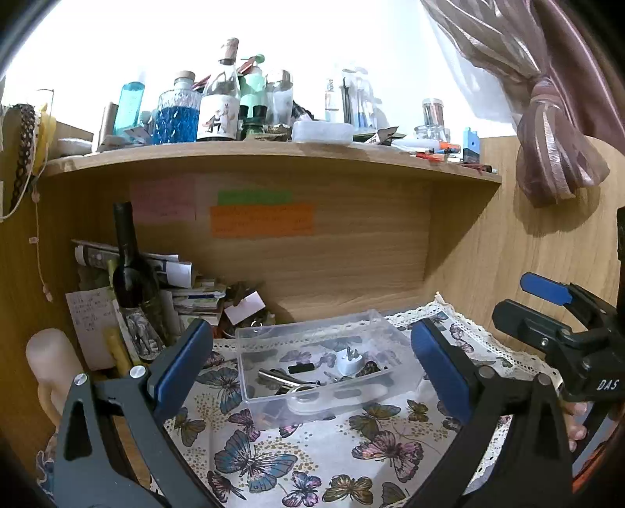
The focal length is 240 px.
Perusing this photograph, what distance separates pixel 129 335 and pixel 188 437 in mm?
164

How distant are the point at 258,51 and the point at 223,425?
678mm

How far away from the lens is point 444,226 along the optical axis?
522mm

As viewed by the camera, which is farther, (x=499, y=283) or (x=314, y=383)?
(x=499, y=283)

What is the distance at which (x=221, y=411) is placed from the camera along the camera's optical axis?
10.42 inches

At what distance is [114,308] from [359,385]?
381mm

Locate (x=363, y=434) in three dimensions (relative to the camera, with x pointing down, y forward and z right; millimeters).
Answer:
(235, 241, 66)

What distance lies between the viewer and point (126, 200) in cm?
36.4

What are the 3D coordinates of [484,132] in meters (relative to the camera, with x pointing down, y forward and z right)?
(-0.276, 0.393, 0.394)

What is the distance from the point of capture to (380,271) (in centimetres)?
56.6

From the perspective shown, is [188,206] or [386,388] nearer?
[386,388]

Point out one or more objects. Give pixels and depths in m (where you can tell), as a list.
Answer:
- clear plastic bin (324, 363)
- small black dongle (300, 367): 0.375 m
- white plug adapter (349, 360): 0.358 m
- butterfly cloth (296, 449): 0.220 m

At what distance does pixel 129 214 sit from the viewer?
0.790 ft

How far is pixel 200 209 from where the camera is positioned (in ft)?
1.376

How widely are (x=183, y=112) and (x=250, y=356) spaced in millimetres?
395

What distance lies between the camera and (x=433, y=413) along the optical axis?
261 millimetres

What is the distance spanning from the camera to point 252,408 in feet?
0.746

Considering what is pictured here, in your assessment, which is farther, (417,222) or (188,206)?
(417,222)
